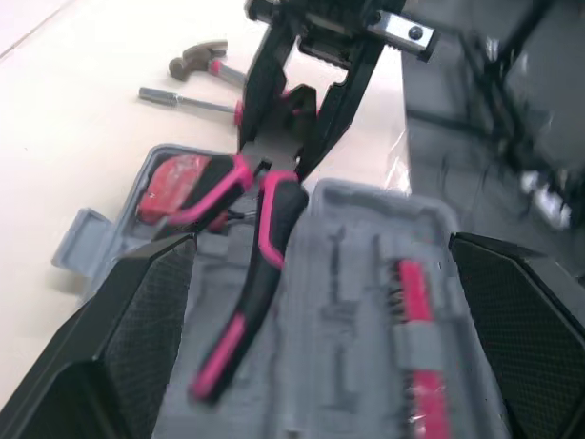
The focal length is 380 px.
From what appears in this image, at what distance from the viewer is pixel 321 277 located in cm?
24.9

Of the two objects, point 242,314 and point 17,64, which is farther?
point 17,64

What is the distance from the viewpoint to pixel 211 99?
0.360 meters

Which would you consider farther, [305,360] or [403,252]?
[403,252]

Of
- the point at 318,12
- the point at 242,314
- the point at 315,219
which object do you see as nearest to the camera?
the point at 242,314

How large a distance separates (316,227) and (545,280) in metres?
0.206

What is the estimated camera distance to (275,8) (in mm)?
185

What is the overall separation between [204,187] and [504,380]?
0.127 meters

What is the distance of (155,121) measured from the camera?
0.325 m

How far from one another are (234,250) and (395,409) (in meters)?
0.137

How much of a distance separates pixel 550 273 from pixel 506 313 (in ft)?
0.041

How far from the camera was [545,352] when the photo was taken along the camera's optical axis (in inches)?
2.55

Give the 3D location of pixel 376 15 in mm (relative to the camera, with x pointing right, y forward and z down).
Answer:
(36, 159, -87)

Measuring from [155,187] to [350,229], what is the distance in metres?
0.142

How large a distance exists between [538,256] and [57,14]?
1.602 feet

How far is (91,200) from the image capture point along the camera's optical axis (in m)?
0.261

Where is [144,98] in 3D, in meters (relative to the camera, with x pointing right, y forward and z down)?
(-0.135, 0.339, -0.110)

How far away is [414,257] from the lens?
0.279 metres

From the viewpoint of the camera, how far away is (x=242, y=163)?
0.172 m

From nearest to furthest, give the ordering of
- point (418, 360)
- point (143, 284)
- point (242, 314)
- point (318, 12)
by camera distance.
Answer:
point (143, 284)
point (242, 314)
point (318, 12)
point (418, 360)

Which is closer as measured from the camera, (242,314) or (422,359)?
(242,314)

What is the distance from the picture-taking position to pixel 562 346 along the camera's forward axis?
6.1 centimetres

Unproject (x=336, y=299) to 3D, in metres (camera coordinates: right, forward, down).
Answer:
(0.029, 0.246, 0.052)
